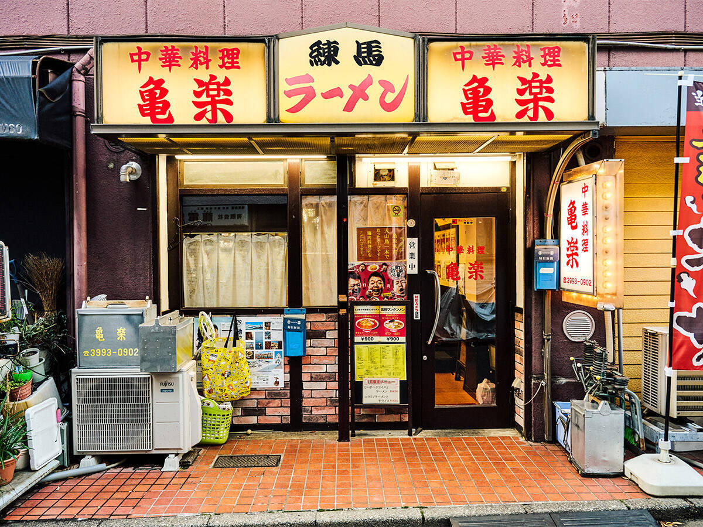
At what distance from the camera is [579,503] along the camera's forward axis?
15.3 feet

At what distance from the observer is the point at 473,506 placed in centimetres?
462

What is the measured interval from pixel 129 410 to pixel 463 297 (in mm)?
4666

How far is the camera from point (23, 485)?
4801 millimetres

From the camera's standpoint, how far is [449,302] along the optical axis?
22.0 ft

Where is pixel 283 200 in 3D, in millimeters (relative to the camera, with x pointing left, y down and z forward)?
(1000, -922, 6652)

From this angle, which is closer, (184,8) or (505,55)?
(505,55)

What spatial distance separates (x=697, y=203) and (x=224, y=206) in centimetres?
583

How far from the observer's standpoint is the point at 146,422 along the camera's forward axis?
17.9 feet

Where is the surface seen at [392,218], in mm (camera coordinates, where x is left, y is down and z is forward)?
(-608, -659, 6684)

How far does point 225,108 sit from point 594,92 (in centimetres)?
405

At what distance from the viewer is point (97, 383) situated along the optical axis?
5.45 meters

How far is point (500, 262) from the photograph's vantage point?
6633 millimetres

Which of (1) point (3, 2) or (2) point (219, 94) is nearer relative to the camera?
(2) point (219, 94)

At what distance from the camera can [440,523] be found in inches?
175

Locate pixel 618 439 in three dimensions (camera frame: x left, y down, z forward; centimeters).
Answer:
(-307, 202, 521)

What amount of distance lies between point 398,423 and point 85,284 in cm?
474

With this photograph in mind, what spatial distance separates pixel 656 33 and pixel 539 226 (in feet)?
10.3

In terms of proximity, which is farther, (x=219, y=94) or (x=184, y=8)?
(x=184, y=8)

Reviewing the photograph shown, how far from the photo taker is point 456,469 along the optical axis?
5.43 meters

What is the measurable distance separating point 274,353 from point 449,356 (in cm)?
258
